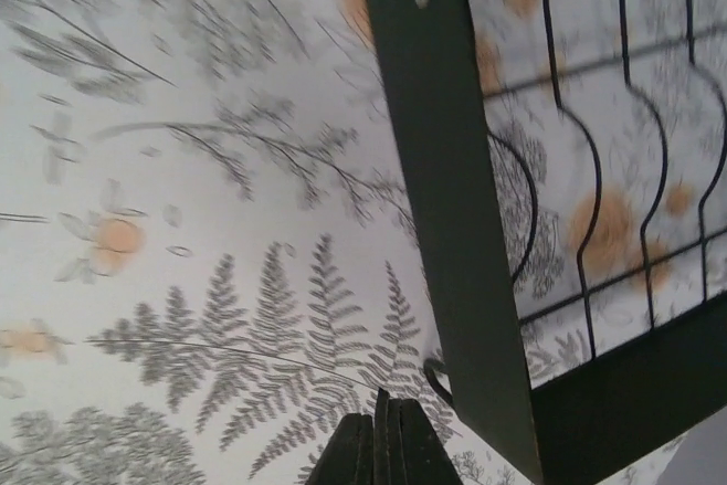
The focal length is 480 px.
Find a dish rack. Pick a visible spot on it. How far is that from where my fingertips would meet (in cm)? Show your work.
Where the fingertips would meet: pixel (371, 438), depth ~ 9.5 cm
Dish rack: pixel (572, 428), depth ~ 20.5 cm
Forward = object depth - fingertip depth = 20.5 - 9.5 = 11.0 cm
Right of the fingertips ~ 8.9 cm
Down from the fingertips ~ 3.5 cm
Distance = sqrt(forward**2 + right**2 + down**2) = sqrt(11.0**2 + 8.9**2 + 3.5**2) = 14.6 cm
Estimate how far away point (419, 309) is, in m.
0.203
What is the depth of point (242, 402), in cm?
18.3
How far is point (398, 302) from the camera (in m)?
0.199
